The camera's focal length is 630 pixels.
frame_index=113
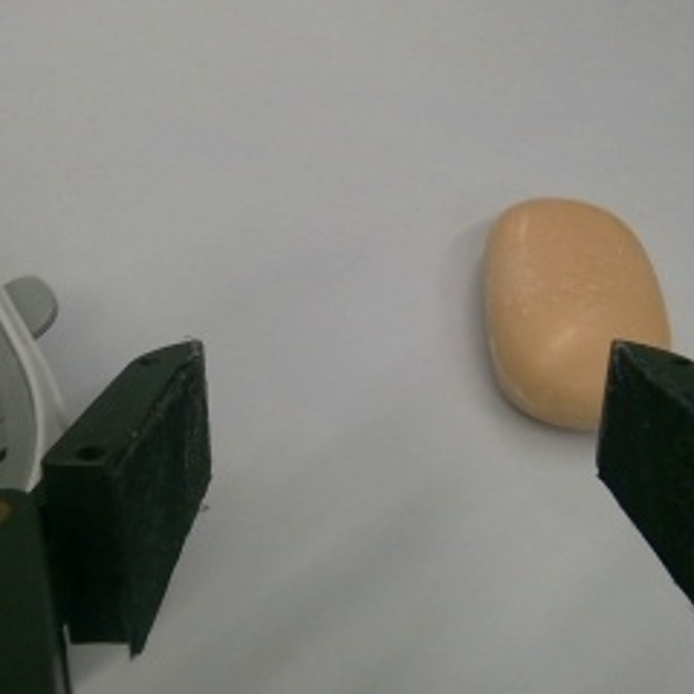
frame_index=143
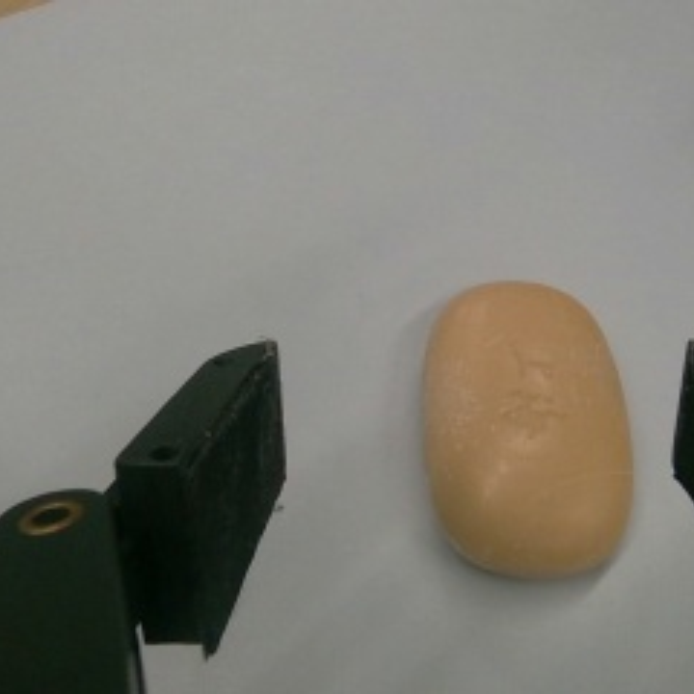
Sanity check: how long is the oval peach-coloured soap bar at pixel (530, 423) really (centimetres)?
8.7

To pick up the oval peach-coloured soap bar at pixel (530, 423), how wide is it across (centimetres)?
5.5

